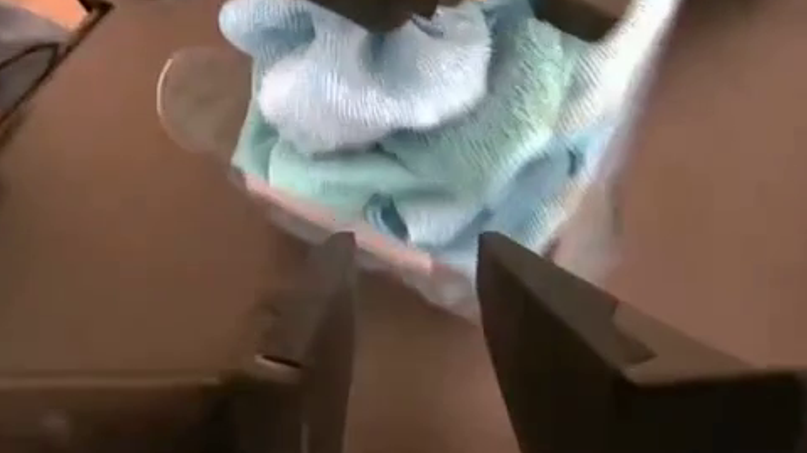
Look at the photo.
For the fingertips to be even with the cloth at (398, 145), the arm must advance 8.2 centimeters.
